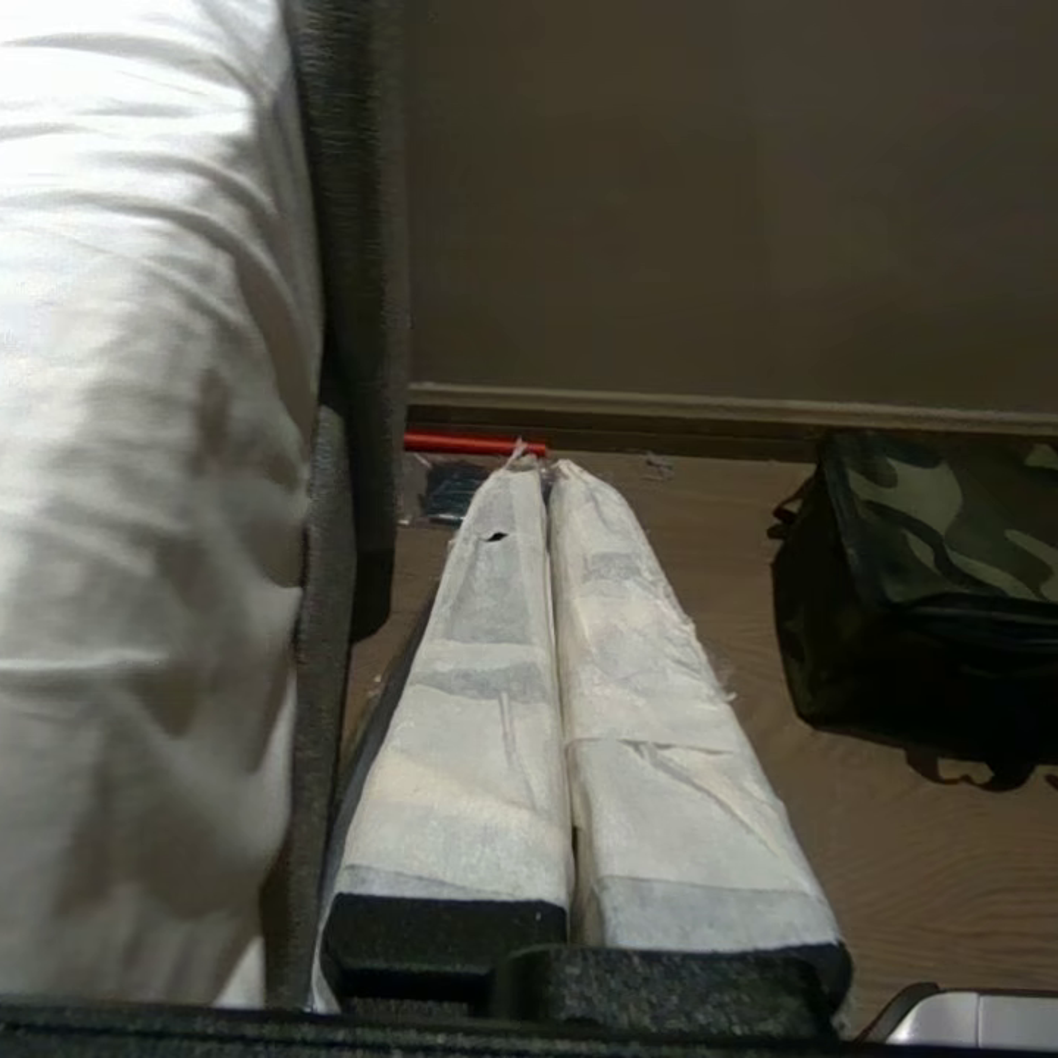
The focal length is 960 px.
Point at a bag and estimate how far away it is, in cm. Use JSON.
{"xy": [1016, 589], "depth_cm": 71.3}
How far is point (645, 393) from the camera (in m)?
0.989
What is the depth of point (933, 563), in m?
0.727
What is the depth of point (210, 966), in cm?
35.0
